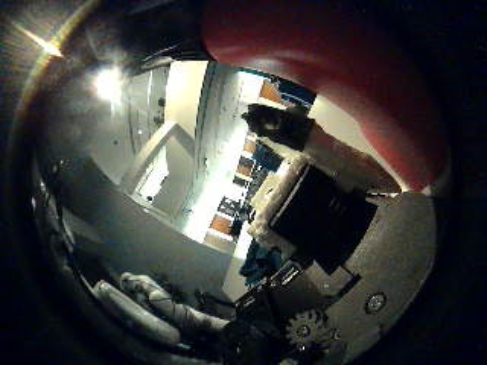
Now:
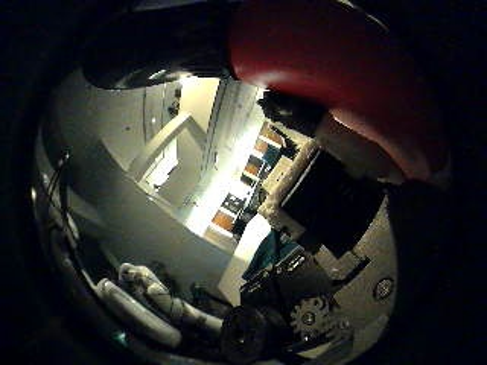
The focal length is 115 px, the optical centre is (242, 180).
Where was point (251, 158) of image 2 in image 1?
[242, 159]
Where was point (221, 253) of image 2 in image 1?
[222, 256]
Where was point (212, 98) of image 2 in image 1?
[196, 103]
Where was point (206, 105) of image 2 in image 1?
[191, 111]
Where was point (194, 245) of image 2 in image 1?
[193, 251]
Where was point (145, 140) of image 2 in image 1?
[134, 152]
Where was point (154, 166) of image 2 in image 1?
[145, 178]
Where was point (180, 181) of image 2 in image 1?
[173, 190]
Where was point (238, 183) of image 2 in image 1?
[231, 185]
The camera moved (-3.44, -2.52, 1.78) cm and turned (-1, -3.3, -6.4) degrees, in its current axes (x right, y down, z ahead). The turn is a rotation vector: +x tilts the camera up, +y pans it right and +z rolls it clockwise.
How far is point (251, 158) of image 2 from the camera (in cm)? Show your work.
In image 1: (242, 159)
Lens distortion: small
With the camera's turn undone = (242, 159) rotated by (1, 3.3, 6.4) degrees = (251, 157)
Shift in y = 157 - 158 = -1 px, too small to triangulate
Estimated depth ≈ 653.7 cm
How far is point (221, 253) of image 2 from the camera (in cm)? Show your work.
In image 1: (222, 256)
Lens distortion: too large to triangulate
Estimated depth ≈ 187.0 cm
